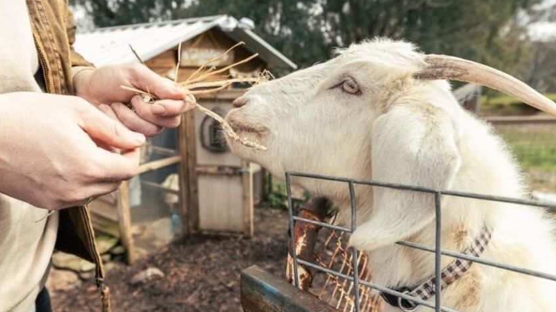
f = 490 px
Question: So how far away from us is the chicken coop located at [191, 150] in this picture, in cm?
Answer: 350.9 cm

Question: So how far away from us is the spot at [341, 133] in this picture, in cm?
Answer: 120.4 cm

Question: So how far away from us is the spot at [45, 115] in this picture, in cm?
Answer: 77.5 cm

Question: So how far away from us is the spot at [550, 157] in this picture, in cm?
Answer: 342.6 cm

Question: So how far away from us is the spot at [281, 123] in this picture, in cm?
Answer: 122.7 cm

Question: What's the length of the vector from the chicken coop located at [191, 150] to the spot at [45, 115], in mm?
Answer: 2738 mm

